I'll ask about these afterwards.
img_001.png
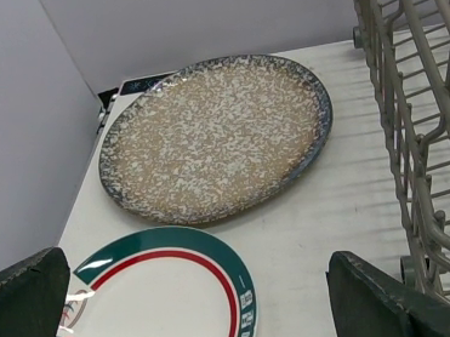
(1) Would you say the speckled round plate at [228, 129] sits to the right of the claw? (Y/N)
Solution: Y
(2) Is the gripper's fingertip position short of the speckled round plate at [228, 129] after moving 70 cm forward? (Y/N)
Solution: N
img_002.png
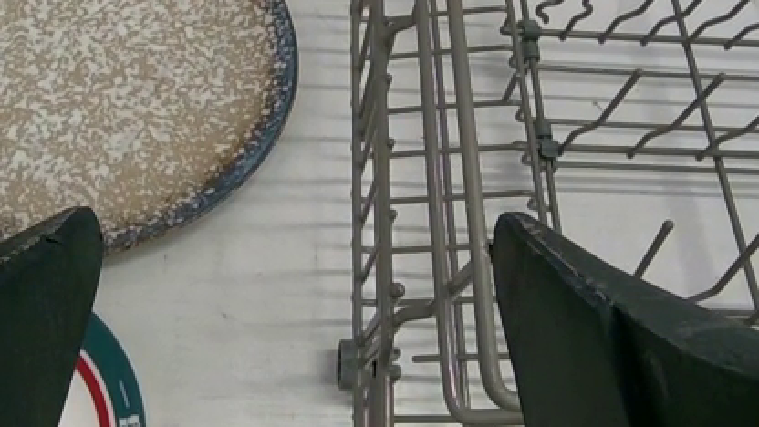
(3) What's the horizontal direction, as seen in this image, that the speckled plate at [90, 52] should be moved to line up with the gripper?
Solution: right
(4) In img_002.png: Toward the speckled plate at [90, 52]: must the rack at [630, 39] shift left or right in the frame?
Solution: left
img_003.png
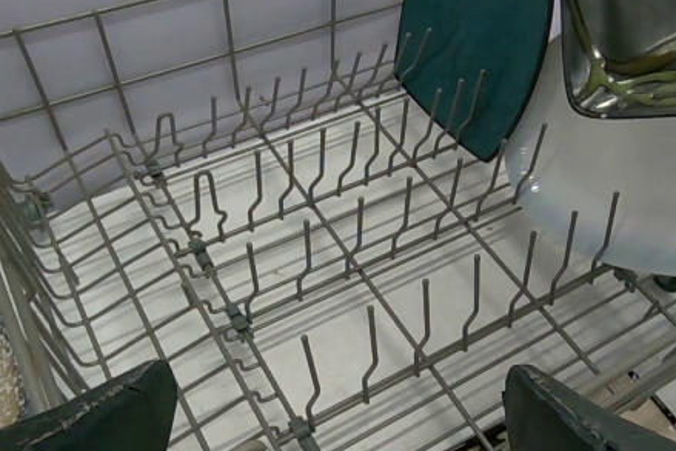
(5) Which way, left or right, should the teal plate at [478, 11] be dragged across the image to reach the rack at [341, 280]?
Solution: left
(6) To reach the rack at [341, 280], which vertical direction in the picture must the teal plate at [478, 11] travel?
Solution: down
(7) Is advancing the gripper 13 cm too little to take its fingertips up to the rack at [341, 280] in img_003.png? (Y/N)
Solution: Y
